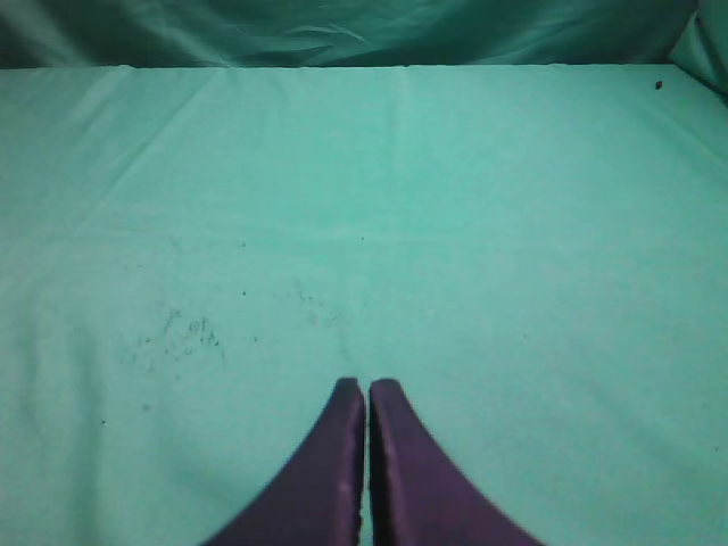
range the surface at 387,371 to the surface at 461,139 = 283 mm
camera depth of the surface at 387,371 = 304 mm
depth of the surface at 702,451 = 258 mm
